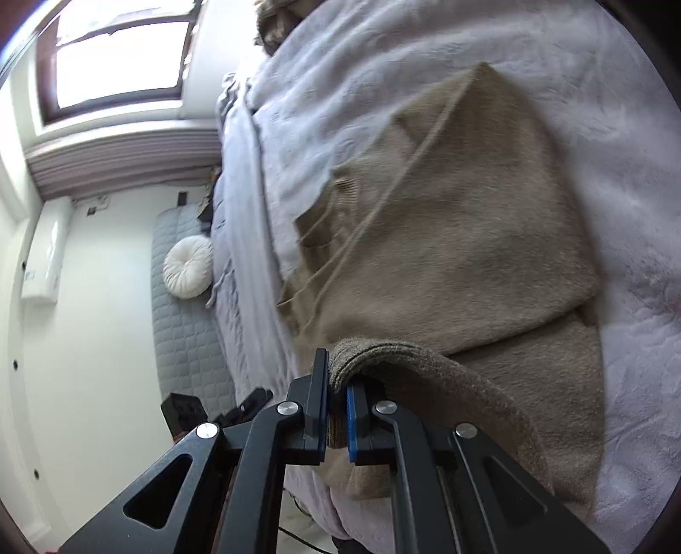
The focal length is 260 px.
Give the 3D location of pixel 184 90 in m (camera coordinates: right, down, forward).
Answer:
(-0.945, -1.239, 1.063)

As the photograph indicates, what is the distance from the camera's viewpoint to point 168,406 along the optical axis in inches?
10.87

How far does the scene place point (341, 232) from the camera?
281 millimetres

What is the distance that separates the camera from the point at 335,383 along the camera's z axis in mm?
99

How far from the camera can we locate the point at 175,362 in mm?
1139

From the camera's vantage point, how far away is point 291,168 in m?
0.38

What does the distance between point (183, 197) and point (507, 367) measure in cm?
219.3

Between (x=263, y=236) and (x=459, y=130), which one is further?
(x=263, y=236)

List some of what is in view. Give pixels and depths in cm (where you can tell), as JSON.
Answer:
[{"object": "round white cushion", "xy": [190, 266], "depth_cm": 122.7}, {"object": "blanket", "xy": [426, 51]}, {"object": "sweater", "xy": [447, 239], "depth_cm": 16.1}]

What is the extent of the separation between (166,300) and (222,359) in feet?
1.56

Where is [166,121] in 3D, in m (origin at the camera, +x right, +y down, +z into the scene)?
(-1.137, -1.118, 1.201)

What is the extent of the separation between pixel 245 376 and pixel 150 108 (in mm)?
1746

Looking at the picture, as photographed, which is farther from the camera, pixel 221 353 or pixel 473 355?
pixel 221 353

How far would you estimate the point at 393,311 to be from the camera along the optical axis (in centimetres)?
21.5

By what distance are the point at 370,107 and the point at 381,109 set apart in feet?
0.05

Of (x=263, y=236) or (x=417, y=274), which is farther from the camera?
(x=263, y=236)

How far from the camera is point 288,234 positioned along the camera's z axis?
1.399ft

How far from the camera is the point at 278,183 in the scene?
0.44m
